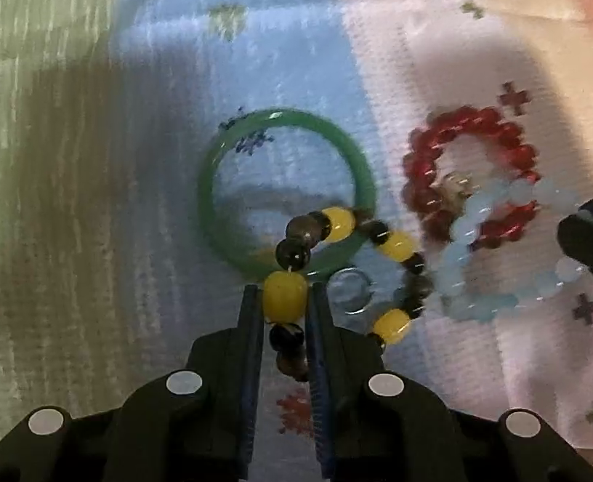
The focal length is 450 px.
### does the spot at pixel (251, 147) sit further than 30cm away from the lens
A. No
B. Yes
A. No

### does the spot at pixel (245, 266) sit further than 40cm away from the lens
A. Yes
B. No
B. No

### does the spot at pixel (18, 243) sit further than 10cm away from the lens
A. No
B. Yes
B. Yes

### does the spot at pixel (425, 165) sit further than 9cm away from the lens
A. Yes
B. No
A. Yes

